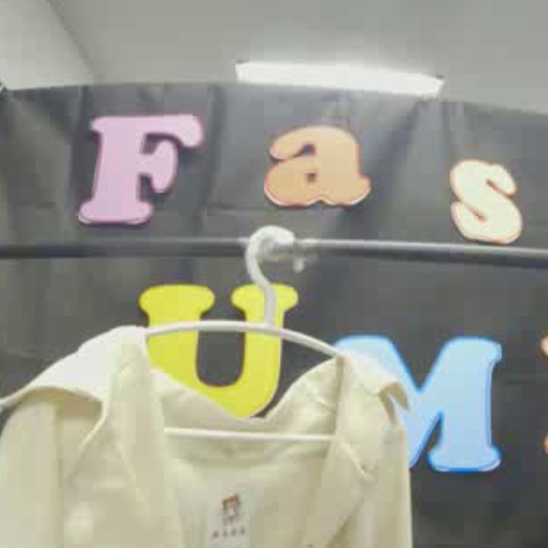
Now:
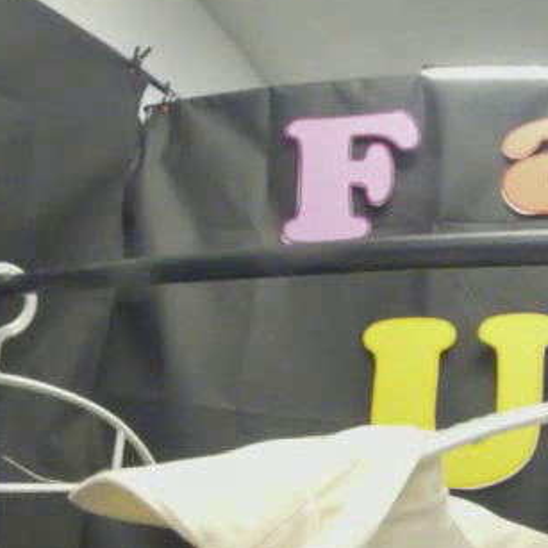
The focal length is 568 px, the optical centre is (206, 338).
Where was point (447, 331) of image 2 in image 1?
[207, 295]
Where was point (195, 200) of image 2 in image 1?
[8, 182]
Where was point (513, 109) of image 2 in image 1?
[287, 116]
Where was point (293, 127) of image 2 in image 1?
[97, 123]
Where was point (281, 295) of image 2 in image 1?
[72, 265]
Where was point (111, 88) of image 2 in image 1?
out of view
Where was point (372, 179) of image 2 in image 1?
[157, 170]
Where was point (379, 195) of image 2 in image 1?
[162, 184]
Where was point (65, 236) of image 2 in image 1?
out of view
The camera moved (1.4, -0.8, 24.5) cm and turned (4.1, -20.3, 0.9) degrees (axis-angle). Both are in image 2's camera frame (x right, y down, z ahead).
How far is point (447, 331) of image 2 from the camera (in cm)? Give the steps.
In image 1: (207, 295)
Lens distortion: too large to triangulate
Estimated depth ≈ 87.7 cm
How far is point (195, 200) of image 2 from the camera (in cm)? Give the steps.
In image 1: (8, 182)
Lens distortion: too large to triangulate
Estimated depth ≈ 117.2 cm
